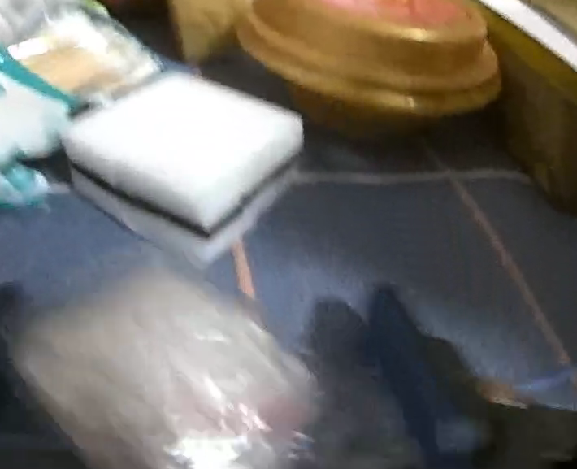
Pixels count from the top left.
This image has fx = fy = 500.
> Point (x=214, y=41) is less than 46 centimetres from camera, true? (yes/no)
Yes
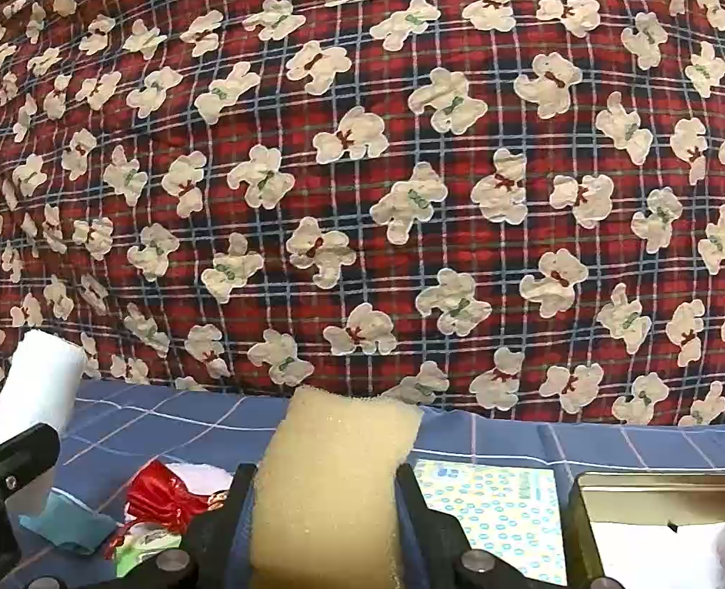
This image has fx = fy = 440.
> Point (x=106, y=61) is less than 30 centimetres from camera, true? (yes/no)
No
